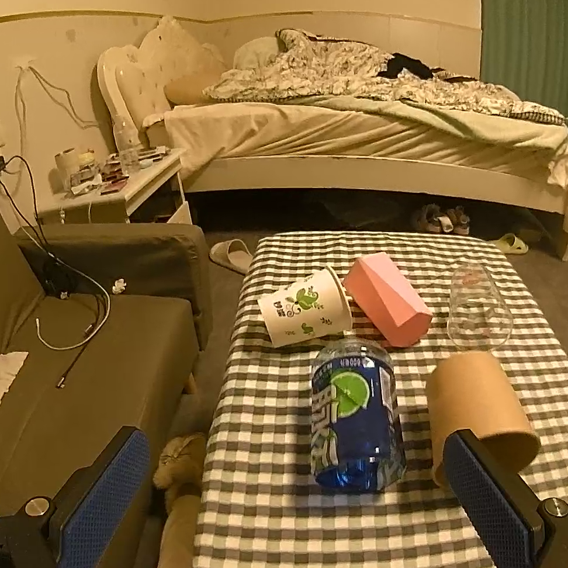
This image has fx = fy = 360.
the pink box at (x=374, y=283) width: 56 mm
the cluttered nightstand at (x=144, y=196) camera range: 1001 mm
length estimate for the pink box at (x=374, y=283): 106 mm
